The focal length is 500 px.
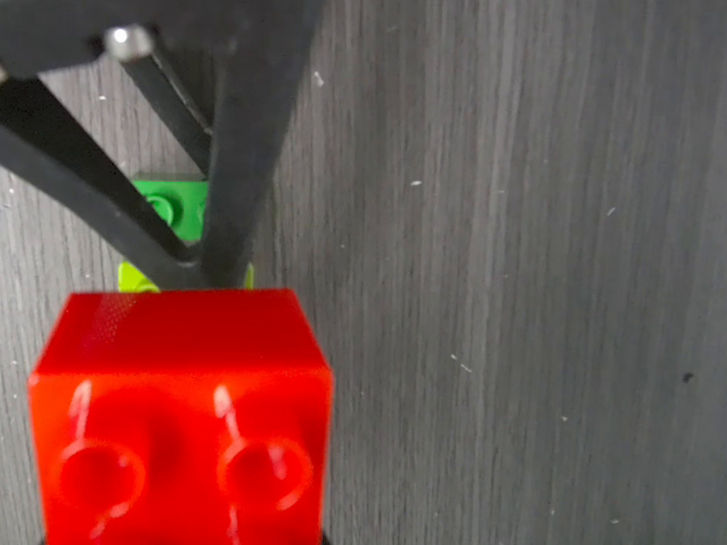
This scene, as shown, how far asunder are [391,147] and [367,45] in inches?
1.15

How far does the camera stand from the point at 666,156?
190mm

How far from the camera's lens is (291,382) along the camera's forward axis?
5.8cm

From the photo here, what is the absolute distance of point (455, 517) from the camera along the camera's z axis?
199 mm

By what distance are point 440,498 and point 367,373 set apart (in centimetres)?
5.1

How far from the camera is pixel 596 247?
190 millimetres

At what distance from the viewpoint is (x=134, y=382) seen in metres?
0.05

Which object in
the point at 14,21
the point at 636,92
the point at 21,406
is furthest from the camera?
the point at 636,92

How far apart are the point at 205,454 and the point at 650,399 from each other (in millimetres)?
190

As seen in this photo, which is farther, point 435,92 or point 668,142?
point 668,142

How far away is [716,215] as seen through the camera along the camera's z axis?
0.658 feet

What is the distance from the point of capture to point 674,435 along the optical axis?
218 mm

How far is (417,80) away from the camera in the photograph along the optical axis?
15.7 cm

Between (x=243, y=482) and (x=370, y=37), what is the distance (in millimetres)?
127

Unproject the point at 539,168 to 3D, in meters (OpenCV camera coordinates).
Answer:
(0.051, -0.031, 0.177)

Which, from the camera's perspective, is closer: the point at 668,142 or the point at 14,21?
the point at 14,21

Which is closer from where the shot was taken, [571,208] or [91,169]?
[91,169]

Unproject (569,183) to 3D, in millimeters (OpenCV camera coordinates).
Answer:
(60, -27, 182)

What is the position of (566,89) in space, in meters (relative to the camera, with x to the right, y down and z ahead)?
(0.058, -0.052, 0.173)

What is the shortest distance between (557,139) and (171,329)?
0.15 metres

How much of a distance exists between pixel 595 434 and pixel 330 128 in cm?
13.4

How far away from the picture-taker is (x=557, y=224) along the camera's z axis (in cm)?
18.4

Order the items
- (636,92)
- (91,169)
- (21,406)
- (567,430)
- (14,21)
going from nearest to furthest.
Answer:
(14,21), (91,169), (21,406), (636,92), (567,430)
